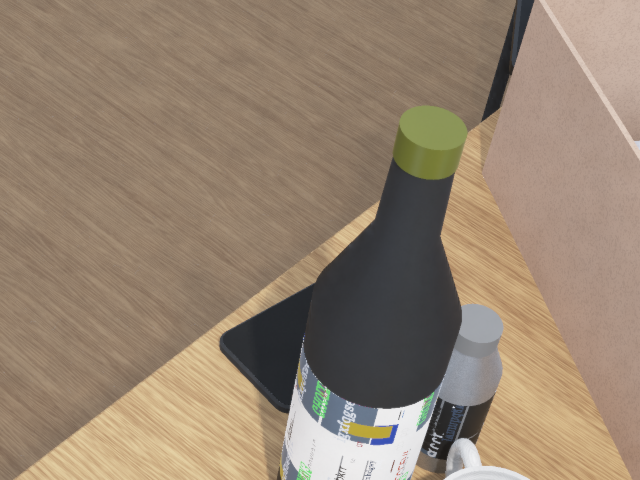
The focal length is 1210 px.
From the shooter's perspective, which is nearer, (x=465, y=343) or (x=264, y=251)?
(x=465, y=343)

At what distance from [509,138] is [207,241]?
1.334 metres

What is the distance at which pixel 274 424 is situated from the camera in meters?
0.775

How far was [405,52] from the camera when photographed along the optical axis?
106.56 inches

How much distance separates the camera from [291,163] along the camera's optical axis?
2.390m

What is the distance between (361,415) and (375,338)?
54 mm

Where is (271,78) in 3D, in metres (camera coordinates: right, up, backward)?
(-0.103, 0.342, -2.574)

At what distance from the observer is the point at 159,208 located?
2.251 m

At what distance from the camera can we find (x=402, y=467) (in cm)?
65.5

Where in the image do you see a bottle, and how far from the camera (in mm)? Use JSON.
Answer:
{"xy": [465, 387], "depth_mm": 707}

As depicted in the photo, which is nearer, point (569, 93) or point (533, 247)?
point (569, 93)

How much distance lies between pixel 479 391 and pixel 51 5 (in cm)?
214.4

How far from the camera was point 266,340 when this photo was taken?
813 millimetres

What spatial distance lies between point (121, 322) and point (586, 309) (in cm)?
132.8

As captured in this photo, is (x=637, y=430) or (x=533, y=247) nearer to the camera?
(x=637, y=430)

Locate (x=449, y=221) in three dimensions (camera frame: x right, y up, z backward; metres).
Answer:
(0.100, 0.014, -0.933)

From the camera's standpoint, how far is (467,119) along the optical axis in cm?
256.5

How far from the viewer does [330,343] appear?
0.590 metres
